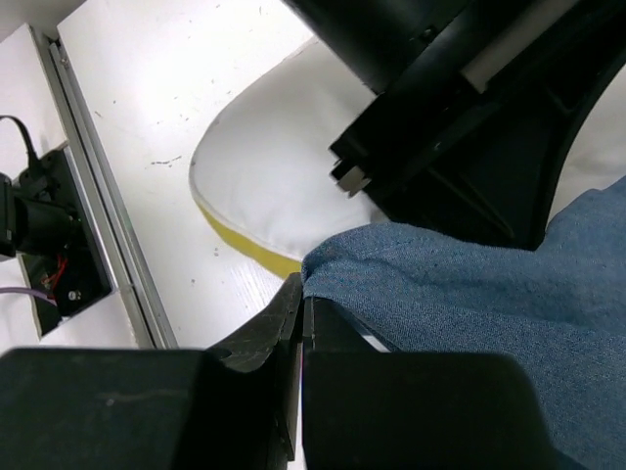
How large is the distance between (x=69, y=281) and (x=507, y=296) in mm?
471

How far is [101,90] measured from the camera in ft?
1.560

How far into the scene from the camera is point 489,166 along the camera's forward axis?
0.133 meters

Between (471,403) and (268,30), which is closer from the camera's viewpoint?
(471,403)

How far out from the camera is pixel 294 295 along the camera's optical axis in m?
0.117

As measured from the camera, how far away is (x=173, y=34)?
0.452 m

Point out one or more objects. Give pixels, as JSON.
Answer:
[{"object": "puffy white pillow", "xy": [274, 176]}]

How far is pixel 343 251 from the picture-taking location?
0.442ft

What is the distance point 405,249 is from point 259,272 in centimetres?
26.7

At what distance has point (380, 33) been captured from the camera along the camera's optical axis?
0.108m

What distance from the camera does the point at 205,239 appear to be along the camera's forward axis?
408 millimetres

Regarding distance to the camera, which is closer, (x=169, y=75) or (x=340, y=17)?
(x=340, y=17)

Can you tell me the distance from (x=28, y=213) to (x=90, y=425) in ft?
1.539

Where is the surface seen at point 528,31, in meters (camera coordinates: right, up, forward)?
(0.051, 0.049, 0.093)

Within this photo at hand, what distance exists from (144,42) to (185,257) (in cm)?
27.2

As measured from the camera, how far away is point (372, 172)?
0.414 feet

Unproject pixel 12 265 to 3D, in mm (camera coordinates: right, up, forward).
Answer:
(-389, -42, 477)

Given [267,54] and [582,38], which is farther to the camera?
[267,54]
